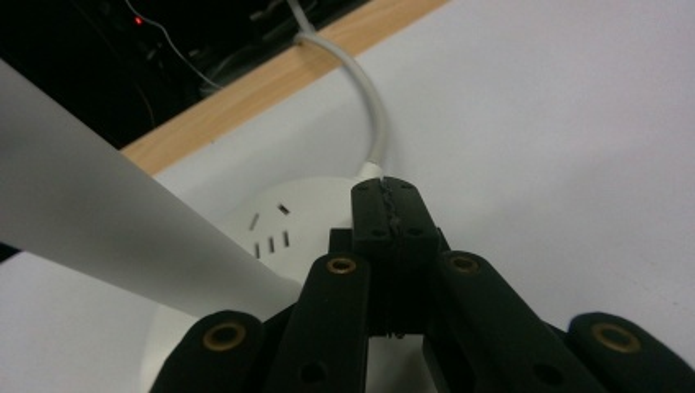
Report the depth value at the slanting white stem at pixel x=100, y=230. (Unit: mm) Leave out the unit.
63
Does the camera see the spot at pixel x=204, y=131 at a greater distance than the spot at pixel x=566, y=290? Yes or no?
yes
The spot at pixel x=382, y=257 is how far from the camera (mm)? Leave out the unit.
77
Need to know the nearer one: the spot at pixel x=413, y=230 or the spot at pixel x=54, y=33.
spot at pixel x=413, y=230
Depth estimate for the spot at pixel x=117, y=164, please. (Unit: mm) Leave out the unit.
65
Estimate depth: the spot at pixel x=458, y=344. (Unit: mm) Leave out the unit.
62
